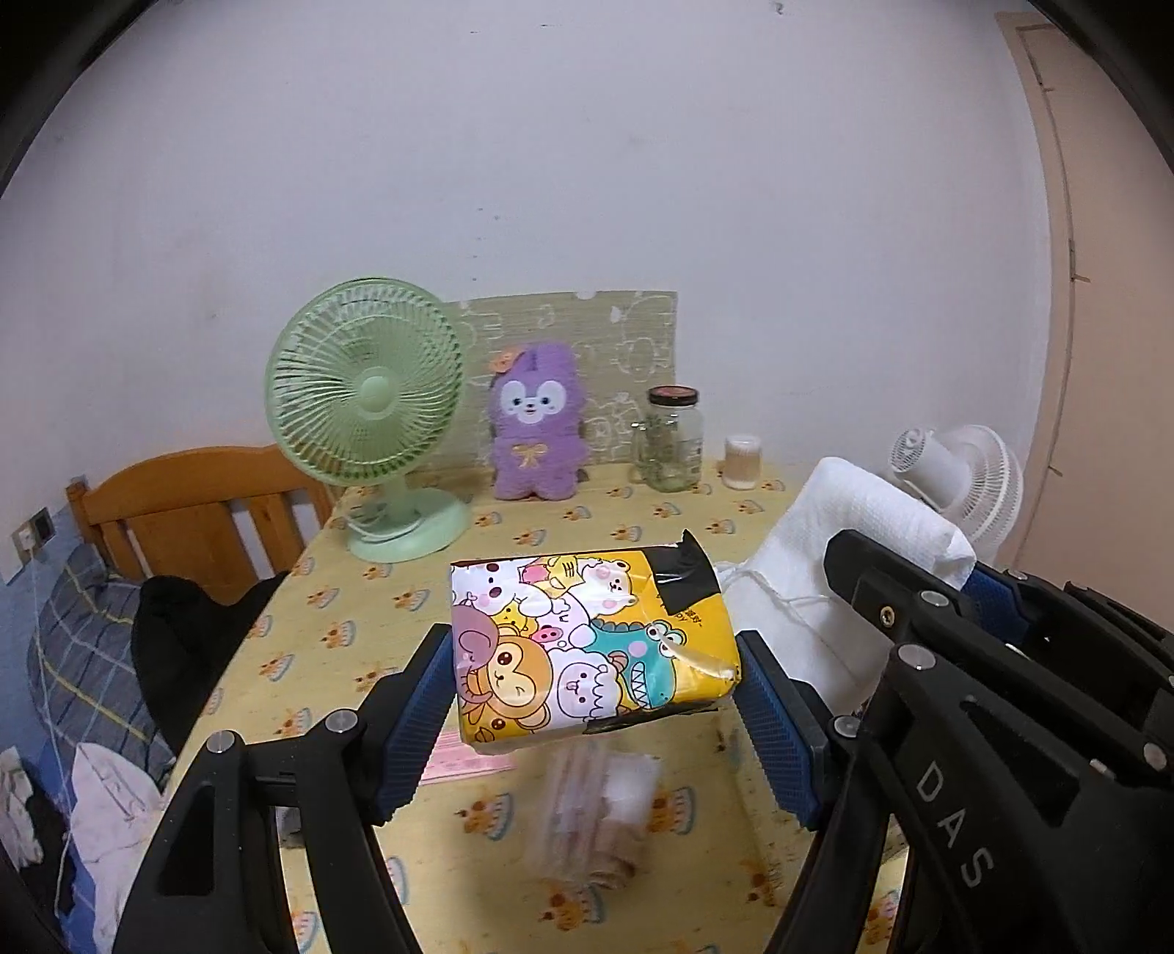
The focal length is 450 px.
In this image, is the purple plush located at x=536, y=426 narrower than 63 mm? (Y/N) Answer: N
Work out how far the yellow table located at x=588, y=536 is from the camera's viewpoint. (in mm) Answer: about 542 mm
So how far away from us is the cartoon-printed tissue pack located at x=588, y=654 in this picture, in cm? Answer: about 10.4 cm
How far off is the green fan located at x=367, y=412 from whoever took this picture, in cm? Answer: about 38.4 cm
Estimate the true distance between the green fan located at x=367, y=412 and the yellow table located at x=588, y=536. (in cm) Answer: about 28.9 cm
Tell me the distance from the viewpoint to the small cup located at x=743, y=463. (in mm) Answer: about 629 mm
